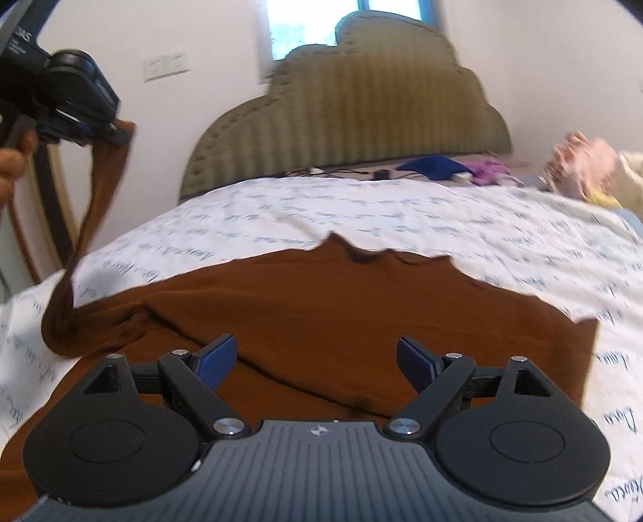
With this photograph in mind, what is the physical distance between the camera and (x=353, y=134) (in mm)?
1189

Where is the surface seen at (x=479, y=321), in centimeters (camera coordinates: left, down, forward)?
(-14.8, 4.8, 24.1)

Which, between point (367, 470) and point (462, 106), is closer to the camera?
point (367, 470)

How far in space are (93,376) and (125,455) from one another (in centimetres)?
4.2

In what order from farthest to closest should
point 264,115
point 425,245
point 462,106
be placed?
1. point 462,106
2. point 264,115
3. point 425,245

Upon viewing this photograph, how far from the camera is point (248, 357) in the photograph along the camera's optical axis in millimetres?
223

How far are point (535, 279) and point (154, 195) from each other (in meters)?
1.141

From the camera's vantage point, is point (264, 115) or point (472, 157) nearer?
point (264, 115)

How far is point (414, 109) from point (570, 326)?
138.0cm

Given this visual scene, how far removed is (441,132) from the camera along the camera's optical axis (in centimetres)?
139.9

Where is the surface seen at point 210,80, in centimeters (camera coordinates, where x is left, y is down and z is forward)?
(39.9, -69.9, 90.2)

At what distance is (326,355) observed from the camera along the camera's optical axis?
0.746 ft

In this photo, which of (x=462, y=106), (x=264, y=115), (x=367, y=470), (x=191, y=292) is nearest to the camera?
(x=367, y=470)

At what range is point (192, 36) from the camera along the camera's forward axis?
79.3 centimetres

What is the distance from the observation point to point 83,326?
24.3 centimetres

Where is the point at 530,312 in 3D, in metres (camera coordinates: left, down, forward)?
(-0.207, 0.043, 0.235)

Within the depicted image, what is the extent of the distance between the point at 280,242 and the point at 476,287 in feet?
0.886

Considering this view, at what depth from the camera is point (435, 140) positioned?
1404 millimetres

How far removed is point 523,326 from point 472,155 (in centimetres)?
157.0

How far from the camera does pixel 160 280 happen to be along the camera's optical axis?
350 mm

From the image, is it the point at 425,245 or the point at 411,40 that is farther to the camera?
the point at 411,40

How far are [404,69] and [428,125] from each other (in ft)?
1.058

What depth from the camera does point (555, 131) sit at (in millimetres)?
1375
